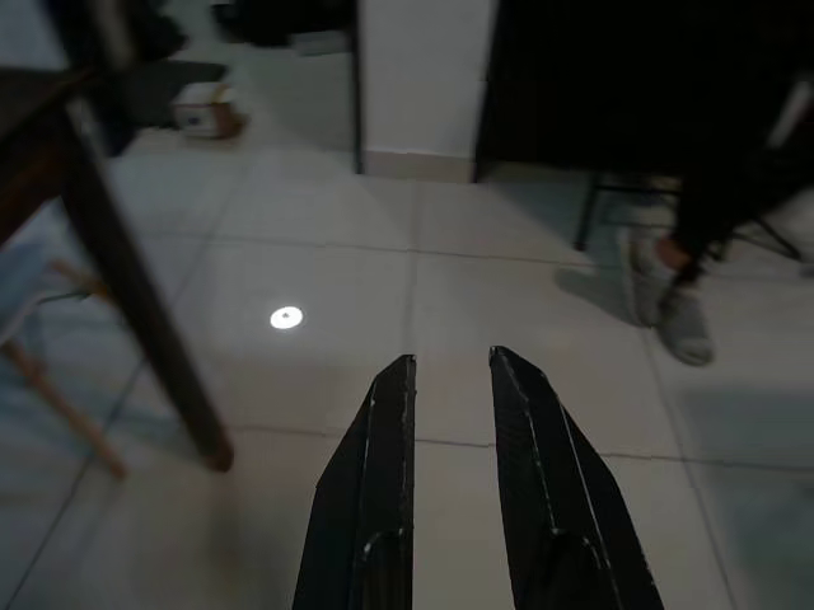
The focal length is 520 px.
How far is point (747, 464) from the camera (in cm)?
92.2
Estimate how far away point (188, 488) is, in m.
0.842
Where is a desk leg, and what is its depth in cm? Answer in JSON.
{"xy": [150, 329], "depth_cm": 62.8}
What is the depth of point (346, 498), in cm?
7.3
